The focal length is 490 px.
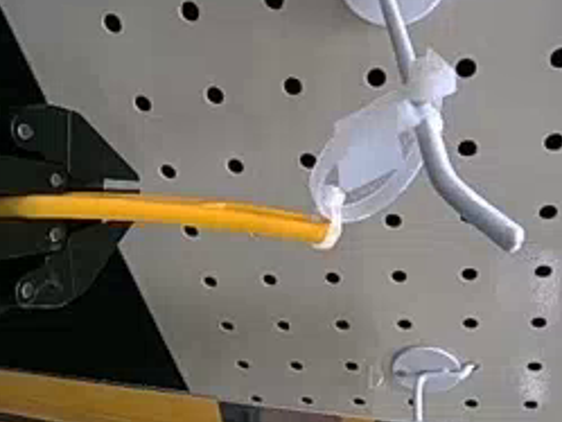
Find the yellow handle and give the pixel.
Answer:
[170, 211]

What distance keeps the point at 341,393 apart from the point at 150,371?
0.129 meters

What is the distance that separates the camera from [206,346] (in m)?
0.261

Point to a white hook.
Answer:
(454, 177)

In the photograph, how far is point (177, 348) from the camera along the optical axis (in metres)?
0.267

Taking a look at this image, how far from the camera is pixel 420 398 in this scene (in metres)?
0.233

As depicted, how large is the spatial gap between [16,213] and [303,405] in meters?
0.200

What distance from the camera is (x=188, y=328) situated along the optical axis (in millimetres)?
255

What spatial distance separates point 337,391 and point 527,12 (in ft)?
0.663

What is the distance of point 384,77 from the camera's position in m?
0.164

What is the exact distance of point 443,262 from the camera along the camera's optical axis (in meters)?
0.196

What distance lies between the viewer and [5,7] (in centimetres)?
17.8

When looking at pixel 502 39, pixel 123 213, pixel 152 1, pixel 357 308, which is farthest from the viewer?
pixel 357 308

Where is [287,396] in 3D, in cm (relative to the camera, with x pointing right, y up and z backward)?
(0.4, -10.2, -27.1)

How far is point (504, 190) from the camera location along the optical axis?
0.171 m

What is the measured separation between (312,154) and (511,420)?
180 millimetres

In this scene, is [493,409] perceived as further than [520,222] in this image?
Yes

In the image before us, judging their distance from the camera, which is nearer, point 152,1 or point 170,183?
point 152,1

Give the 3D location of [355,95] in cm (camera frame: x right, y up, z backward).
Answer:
(2.6, 4.0, -16.5)
